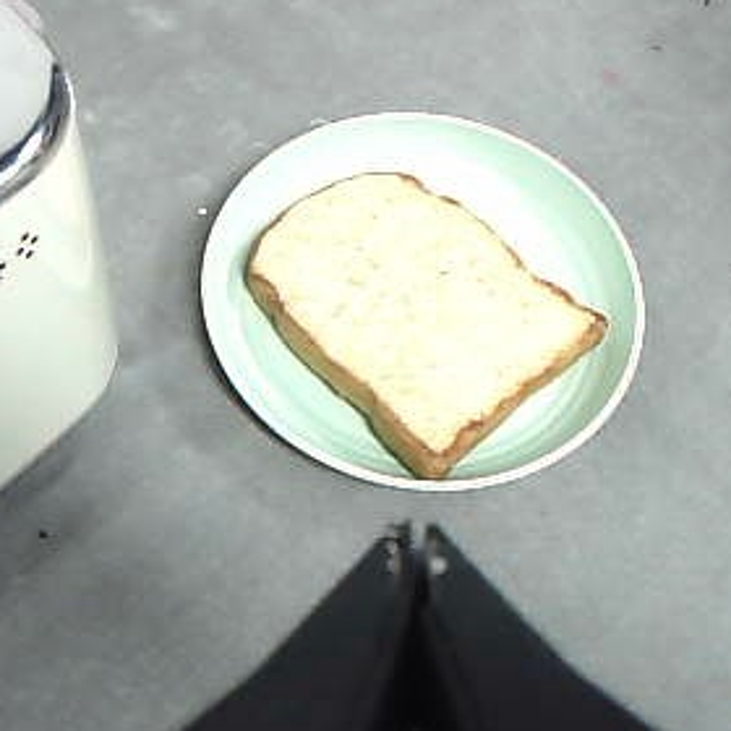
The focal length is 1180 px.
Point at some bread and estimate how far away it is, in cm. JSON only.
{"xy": [398, 296], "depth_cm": 54.2}
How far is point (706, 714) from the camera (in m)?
0.468
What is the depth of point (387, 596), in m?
0.110
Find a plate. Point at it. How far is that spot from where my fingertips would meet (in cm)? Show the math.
Where the fingertips would meet: at (412, 564), depth: about 13.3 cm
Plate: at (536, 204), depth: about 57.0 cm
Forward = object depth - fingertip depth = 57.0 - 13.3 = 43.7 cm
Right of the fingertips: about 5.9 cm
Down from the fingertips: about -8.5 cm
Total distance = sqrt(forward^2 + right^2 + down^2) = sqrt(43.7^2 + 5.9^2 + (-8.5)^2) = 44.9 cm
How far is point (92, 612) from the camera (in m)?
0.464
